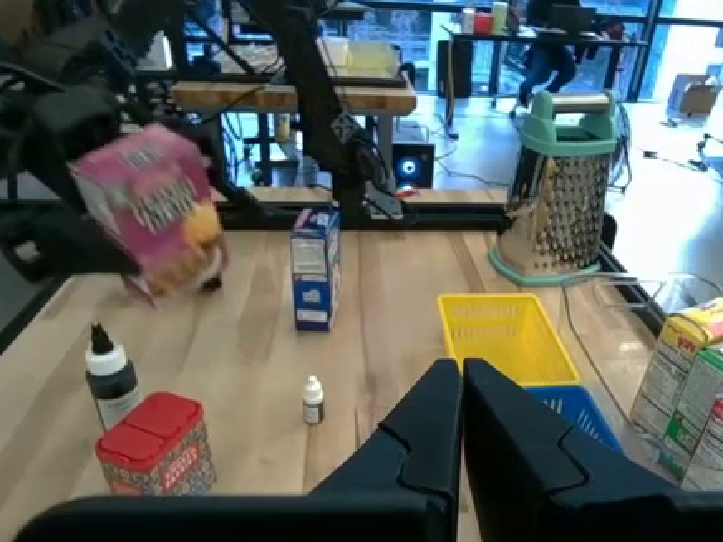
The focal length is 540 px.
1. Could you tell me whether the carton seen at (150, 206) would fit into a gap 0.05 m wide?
No.
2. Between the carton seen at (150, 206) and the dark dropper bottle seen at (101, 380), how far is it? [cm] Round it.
~14 cm
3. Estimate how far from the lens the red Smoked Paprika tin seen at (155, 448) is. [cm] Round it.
36 cm from the camera.
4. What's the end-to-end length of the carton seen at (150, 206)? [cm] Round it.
It measures roughly 12 cm.
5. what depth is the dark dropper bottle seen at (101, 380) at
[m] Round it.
Roughly 0.41 m.
